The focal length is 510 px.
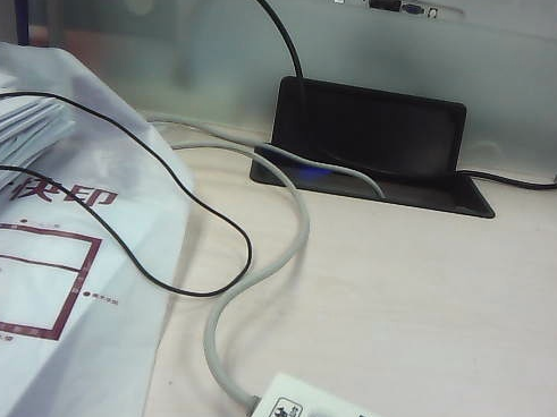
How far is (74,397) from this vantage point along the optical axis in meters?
0.26

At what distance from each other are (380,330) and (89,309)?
0.19 metres

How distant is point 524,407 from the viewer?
1.029 feet

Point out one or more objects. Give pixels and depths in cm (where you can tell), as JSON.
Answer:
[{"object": "plastic bag", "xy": [49, 300], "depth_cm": 29.4}, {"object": "black hatch", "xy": [371, 146], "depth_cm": 61.3}, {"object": "thin black wire", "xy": [145, 147]}]

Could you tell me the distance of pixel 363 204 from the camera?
0.53 m

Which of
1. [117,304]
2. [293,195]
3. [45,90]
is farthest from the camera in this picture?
[293,195]

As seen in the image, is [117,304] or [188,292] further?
[188,292]

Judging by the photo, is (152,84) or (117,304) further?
(152,84)

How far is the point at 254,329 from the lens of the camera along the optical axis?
1.106ft

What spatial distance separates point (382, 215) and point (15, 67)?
0.36 m

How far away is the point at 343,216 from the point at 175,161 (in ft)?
0.55

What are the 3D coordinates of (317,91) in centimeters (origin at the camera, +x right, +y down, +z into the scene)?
(4.5, -13.8, 61.5)

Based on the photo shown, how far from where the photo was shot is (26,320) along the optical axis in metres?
0.28

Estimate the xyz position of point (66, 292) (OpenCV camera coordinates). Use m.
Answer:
(-0.126, 0.050, 0.302)

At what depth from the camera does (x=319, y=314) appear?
36.1 cm

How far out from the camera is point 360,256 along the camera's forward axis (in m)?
0.44

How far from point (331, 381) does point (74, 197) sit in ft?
0.74

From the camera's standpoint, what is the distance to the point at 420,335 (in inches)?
14.07
